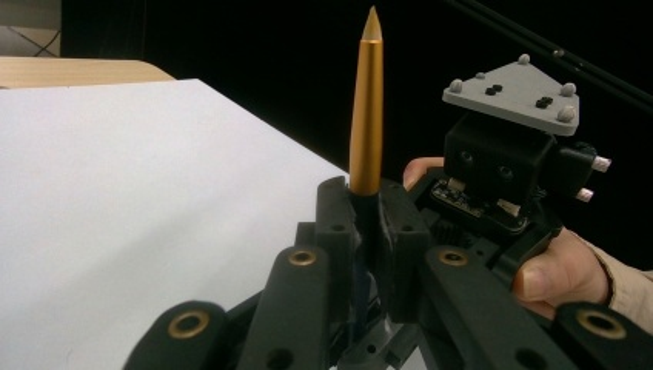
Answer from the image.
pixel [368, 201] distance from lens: 9.3 cm
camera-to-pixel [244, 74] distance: 121.1 cm
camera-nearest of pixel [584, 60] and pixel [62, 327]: pixel [62, 327]
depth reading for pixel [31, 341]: 16.2 cm
